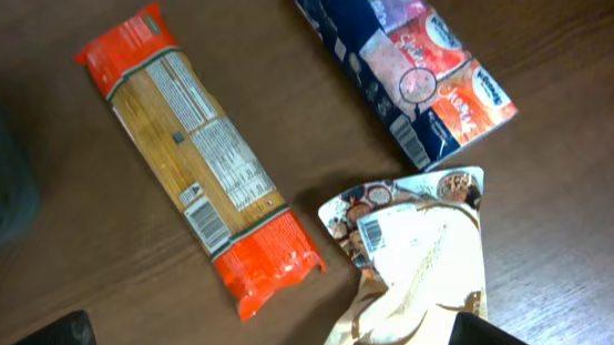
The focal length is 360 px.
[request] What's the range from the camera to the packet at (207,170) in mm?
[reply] 312
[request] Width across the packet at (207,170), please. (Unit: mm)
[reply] 82
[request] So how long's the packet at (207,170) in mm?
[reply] 282
